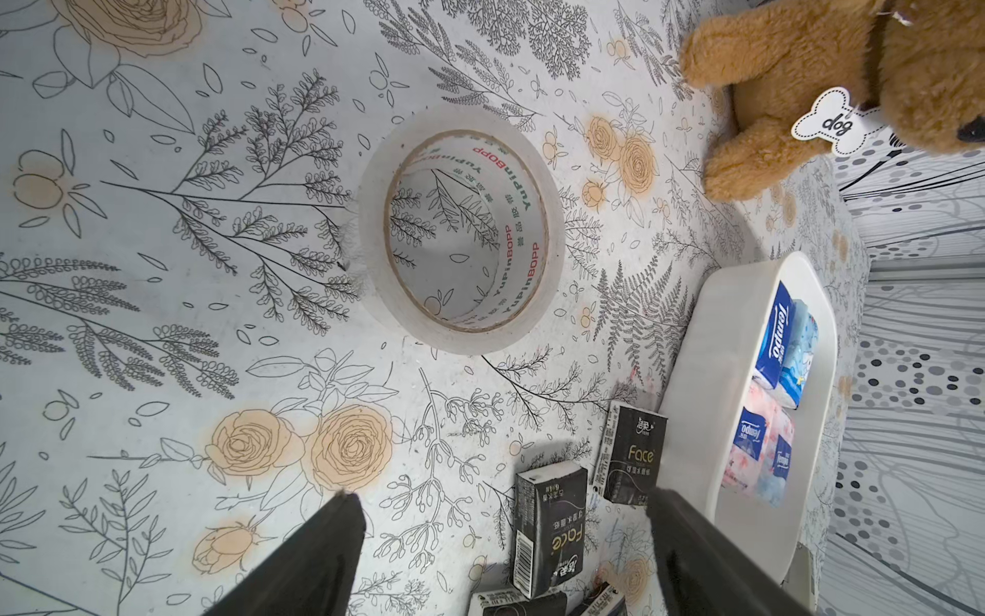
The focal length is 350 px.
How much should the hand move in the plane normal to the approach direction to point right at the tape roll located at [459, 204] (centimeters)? left by 2.1, then up by 5.0
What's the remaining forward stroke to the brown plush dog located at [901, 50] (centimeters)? 19.6
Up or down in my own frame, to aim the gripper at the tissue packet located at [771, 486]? down
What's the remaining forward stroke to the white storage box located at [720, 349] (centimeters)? 16.8
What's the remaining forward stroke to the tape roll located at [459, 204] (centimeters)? 13.4
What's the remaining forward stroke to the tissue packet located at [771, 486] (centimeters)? 12.3
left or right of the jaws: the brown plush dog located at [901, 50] right
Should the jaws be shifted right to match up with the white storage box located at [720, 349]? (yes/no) yes
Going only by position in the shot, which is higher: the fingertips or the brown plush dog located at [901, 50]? the brown plush dog located at [901, 50]
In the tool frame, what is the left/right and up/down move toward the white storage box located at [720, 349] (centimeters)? right by 17.4, then down by 6.1
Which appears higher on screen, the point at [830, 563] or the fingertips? the fingertips
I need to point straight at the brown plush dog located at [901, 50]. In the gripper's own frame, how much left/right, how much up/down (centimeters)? right by 24.8, then up by 12.6
